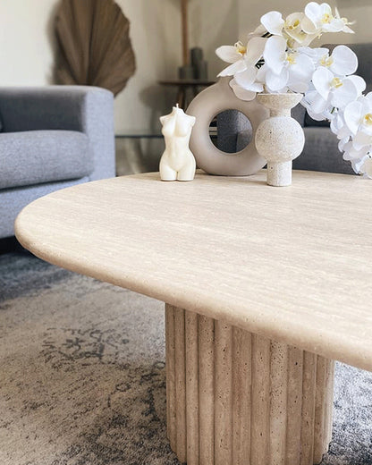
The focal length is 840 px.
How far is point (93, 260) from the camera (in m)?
1.105
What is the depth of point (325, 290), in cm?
100.6
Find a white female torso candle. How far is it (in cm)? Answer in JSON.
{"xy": [177, 147], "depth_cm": 152.6}
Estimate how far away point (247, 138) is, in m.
1.570
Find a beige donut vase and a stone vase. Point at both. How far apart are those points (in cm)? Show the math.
Beige donut vase: pixel (204, 141), depth ≈ 157.3 cm
Stone vase: pixel (279, 137), depth ≈ 144.2 cm
Offset in the image plane ≈ 12.6 cm
Depth offset = 157.3 − 144.2 = 13.1 cm
Total distance = √(offset in the image plane² + depth offset²) = √(12.6² + 13.1²) = 18.2 cm
